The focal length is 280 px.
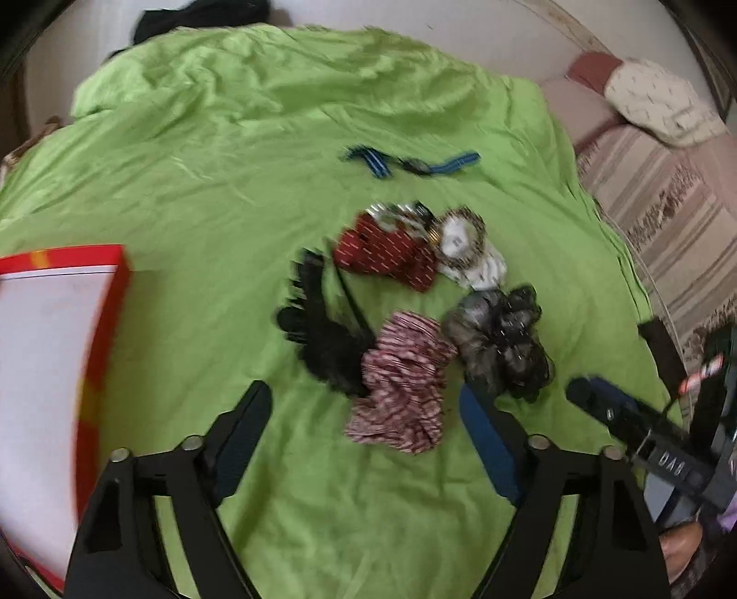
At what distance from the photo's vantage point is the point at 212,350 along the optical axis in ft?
0.55

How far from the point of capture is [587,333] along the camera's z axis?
0.866ft

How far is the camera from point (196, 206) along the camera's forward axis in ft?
0.76

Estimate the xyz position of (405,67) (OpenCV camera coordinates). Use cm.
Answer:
(6.8, -42.0, 35.7)

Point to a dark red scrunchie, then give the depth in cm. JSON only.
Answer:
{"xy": [387, 254], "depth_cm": 21.1}

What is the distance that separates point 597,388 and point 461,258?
162 mm

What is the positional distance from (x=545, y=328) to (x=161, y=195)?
0.44 m

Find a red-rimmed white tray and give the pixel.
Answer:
(106, 295)

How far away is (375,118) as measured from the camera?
0.38 m

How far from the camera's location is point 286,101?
354 mm

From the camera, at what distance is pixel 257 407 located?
0.09m

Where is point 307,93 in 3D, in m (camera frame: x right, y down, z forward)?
(-0.094, -0.343, 0.351)

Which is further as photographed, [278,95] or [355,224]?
[278,95]

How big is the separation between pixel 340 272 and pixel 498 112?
0.47 metres

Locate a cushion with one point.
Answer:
(658, 106)

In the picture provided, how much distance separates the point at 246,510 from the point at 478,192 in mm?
456

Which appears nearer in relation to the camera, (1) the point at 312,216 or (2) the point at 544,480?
(2) the point at 544,480

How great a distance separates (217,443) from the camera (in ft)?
0.22

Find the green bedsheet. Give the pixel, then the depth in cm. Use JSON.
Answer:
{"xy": [230, 194], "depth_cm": 25.1}

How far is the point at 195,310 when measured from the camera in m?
0.18

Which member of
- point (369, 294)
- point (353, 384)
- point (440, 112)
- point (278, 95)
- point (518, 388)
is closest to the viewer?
point (353, 384)

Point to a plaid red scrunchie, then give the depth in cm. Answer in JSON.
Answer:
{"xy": [400, 382], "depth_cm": 14.2}

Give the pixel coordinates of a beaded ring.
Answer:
[465, 249]
